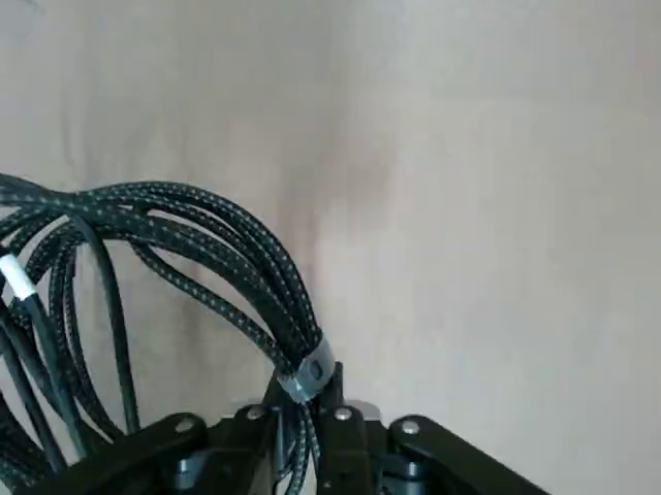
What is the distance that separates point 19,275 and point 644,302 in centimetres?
33.2

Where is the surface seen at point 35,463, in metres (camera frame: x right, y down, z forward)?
(-0.115, 0.082, 0.154)

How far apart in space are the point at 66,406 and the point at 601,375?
1.008 feet

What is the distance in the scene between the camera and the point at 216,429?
0.10 metres

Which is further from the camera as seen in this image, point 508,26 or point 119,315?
point 508,26

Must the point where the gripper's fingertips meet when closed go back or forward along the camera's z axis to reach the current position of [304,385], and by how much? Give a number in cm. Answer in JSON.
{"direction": "back", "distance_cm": 2.9}

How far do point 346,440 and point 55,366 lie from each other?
0.366 ft

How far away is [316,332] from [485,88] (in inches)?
7.29

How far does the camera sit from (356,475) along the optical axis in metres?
0.08

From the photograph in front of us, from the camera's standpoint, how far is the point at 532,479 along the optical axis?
0.29 meters

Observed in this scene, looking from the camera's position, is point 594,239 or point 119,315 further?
point 594,239

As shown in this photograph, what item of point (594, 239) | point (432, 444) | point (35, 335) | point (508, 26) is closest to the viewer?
point (432, 444)

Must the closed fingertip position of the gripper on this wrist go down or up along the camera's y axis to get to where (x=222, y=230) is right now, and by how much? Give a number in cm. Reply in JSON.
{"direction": "up", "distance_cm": 5.8}

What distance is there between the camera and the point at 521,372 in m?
0.27

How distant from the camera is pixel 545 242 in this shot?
0.25 m

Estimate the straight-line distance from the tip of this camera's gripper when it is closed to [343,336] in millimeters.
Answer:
117

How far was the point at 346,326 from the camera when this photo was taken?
0.27m

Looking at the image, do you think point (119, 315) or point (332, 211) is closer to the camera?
point (119, 315)

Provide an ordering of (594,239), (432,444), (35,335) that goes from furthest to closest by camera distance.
(594,239)
(35,335)
(432,444)

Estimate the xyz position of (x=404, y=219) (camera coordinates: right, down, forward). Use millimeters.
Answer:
(46, -22, 254)

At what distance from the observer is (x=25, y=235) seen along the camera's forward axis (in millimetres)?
141

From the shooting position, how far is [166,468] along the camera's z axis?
97 millimetres

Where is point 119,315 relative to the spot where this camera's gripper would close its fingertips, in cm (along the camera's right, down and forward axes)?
(-8.2, -2.4, 1.3)

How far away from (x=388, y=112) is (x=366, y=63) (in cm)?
3.1

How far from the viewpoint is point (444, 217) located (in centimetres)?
25.2

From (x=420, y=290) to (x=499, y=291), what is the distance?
0.05 metres

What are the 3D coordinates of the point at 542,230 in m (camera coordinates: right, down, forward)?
(0.133, -0.014, 0.251)
